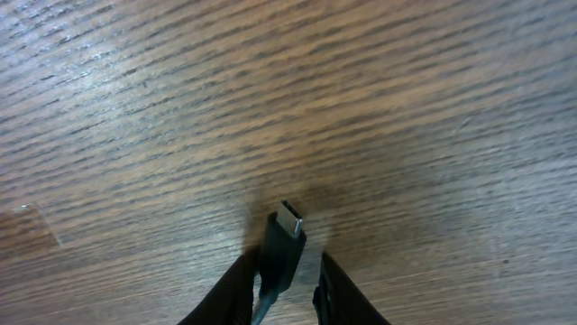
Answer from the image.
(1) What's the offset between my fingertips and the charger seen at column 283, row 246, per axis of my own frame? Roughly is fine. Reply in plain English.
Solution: 0 mm left, 13 mm up and 4 mm back, relative to the hand.
